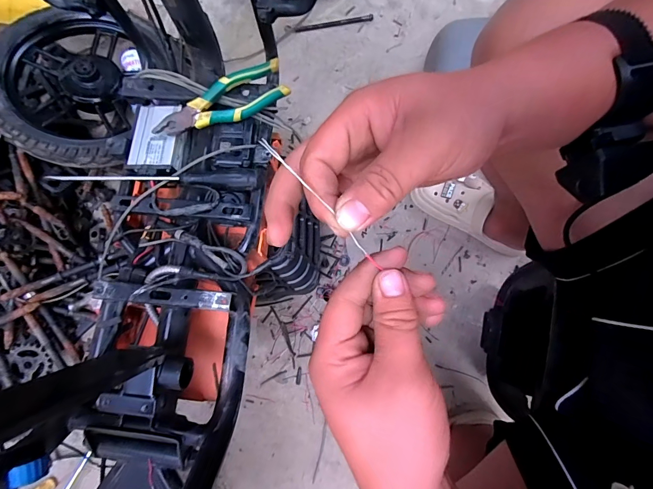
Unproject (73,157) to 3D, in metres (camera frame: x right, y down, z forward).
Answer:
(-0.497, -0.172, 0.688)

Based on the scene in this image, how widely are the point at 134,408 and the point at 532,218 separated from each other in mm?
516

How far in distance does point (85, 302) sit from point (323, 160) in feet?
2.48

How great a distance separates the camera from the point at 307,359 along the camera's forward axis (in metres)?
0.72

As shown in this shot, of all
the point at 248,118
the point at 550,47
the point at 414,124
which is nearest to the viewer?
the point at 414,124

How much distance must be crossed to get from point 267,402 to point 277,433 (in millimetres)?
61

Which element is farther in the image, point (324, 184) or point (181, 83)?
point (181, 83)

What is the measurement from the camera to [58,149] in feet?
2.23

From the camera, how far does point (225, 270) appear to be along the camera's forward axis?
1.567ft

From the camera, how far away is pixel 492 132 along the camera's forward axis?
18.0cm

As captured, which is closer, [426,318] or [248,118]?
[426,318]

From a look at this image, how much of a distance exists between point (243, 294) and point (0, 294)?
59.9cm

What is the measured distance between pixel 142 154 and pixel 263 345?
432 millimetres

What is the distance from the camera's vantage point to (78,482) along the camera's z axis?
708 mm

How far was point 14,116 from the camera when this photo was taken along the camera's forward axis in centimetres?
67.6

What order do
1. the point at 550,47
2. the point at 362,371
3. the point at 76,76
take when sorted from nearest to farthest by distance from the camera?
1. the point at 362,371
2. the point at 550,47
3. the point at 76,76

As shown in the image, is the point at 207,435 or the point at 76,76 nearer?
the point at 207,435

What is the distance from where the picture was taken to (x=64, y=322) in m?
0.75

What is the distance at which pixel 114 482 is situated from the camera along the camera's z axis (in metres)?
0.44

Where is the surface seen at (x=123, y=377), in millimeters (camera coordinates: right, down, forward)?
(-198, 129, 339)

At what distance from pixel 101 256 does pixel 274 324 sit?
386 millimetres

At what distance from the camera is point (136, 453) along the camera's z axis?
0.43 metres

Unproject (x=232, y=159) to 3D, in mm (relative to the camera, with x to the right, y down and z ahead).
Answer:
(-133, -120, 494)
